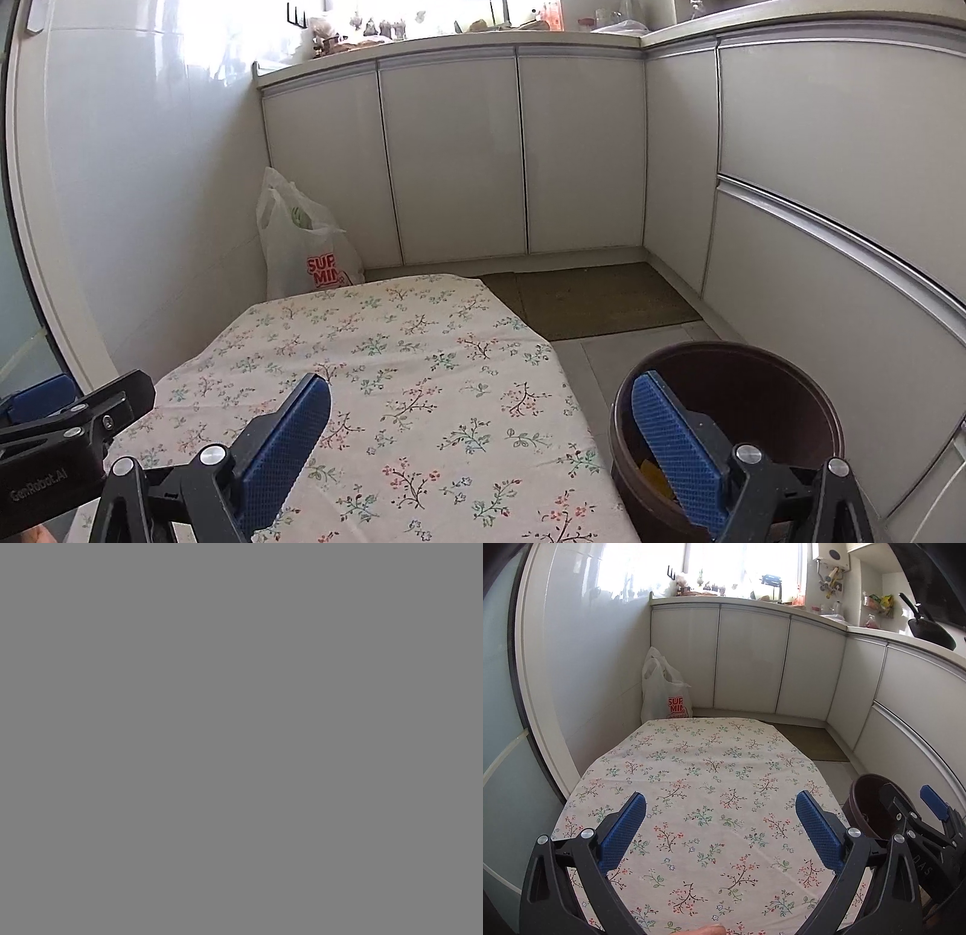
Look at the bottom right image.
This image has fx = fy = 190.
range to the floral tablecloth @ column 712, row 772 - 0.437 meters
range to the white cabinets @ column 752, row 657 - 0.988 meters
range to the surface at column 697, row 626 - 0.891 meters
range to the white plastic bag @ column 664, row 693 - 0.907 meters
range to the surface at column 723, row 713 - 1.197 meters
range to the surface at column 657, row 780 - 0.395 meters
